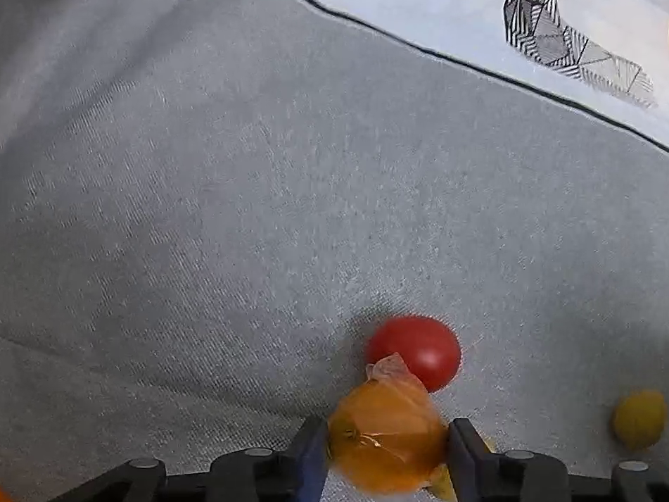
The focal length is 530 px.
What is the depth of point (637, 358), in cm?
24.8
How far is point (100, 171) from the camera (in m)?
0.19
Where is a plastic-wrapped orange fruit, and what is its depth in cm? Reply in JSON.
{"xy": [386, 444], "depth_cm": 13.6}
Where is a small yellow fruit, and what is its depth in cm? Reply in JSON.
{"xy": [639, 418], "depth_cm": 21.9}
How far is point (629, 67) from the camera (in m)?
0.33
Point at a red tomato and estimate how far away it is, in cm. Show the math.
Location: (416, 351)
Opposite edges: (375, 328), (458, 368)
Span in the image = √((458 − 375)² + (368 − 328)²) = 92 px
Physical span ≈ 3.4 cm
Distance = focal length × physical span / span in the image = 530 × 3.4 / 92 = 19.6 cm
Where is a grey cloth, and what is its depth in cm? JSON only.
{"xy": [195, 228], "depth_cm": 19.5}
